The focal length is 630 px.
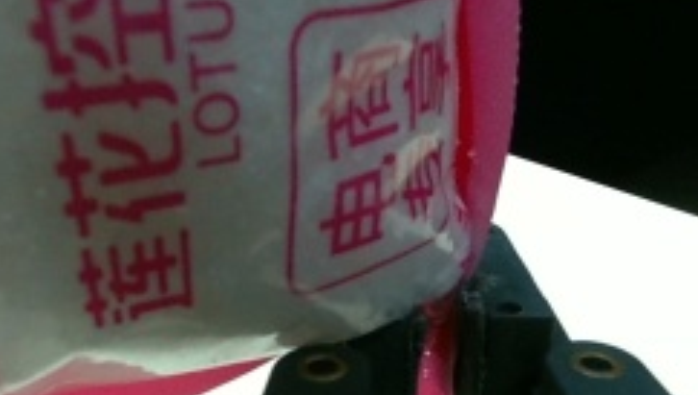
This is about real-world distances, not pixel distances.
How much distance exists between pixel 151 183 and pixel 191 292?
1.5 cm

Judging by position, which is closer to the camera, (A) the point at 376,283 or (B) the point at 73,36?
(B) the point at 73,36

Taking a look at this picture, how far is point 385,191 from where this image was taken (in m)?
0.073

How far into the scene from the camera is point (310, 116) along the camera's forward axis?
0.212 ft

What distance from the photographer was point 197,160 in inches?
2.46

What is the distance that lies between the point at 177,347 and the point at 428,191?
3.5 cm

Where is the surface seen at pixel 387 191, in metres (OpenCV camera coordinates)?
(0.005, -0.001, 0.073)

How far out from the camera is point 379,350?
7.8 centimetres

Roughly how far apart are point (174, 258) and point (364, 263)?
2.2 cm

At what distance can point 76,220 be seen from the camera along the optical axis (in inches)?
2.43

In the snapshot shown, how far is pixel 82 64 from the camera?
55 mm

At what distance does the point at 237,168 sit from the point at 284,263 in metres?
0.014

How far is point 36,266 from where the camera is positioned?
6.3 centimetres

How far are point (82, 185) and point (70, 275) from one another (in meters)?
0.011

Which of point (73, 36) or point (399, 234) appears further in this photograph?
point (399, 234)

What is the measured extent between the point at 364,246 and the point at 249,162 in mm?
18

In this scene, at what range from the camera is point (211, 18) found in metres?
0.056

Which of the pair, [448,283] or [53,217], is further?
[448,283]

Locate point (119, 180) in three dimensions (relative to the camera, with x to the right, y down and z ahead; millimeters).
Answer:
(-22, -2, 61)

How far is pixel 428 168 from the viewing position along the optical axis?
0.075 meters

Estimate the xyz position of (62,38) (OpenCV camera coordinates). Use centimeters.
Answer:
(-2.4, -1.3, 5.3)
